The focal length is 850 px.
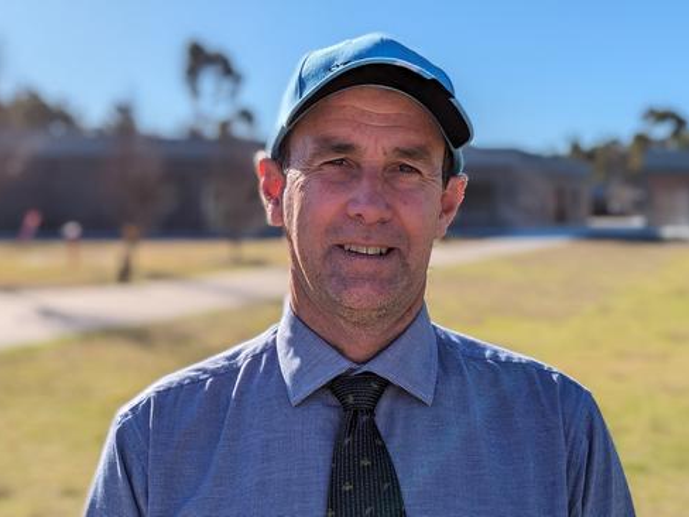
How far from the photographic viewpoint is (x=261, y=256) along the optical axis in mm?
26321

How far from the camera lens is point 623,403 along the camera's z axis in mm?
7542

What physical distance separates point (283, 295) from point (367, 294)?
47.0ft

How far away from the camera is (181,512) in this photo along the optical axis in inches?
60.0

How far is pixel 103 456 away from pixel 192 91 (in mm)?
48107

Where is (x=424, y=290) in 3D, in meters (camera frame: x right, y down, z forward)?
(0.17, 0.07, 1.77)

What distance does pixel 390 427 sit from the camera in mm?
1606

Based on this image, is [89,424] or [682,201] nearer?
[89,424]

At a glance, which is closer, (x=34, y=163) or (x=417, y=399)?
(x=417, y=399)

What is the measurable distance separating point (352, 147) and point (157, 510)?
76 cm

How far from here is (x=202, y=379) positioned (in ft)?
5.45

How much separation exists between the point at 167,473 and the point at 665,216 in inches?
1678

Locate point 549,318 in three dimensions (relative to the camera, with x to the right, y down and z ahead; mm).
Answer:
(3104, 906, 12839)

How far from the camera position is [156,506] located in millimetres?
1547

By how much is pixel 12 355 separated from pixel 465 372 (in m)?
9.11

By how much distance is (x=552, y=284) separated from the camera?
58.0 ft

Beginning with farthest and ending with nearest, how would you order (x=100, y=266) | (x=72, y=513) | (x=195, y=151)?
1. (x=195, y=151)
2. (x=100, y=266)
3. (x=72, y=513)

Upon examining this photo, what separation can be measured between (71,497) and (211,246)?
25934 mm

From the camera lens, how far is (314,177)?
166cm

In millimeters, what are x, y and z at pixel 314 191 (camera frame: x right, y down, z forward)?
(-59, -130, 1659)

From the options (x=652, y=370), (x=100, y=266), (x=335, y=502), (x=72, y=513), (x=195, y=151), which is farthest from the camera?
(x=195, y=151)

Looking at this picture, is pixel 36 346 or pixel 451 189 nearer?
pixel 451 189

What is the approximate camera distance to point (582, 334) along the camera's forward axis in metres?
11.3
